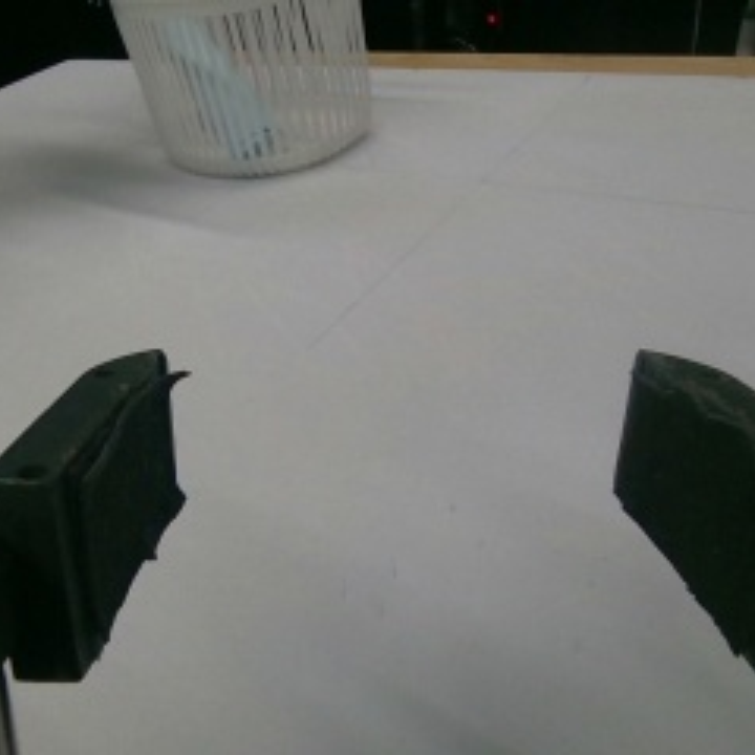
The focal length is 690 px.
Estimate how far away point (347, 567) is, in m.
0.166
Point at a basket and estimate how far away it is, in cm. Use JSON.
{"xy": [246, 80], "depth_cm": 32.5}
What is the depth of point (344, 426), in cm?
20.4
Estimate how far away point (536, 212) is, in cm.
28.2
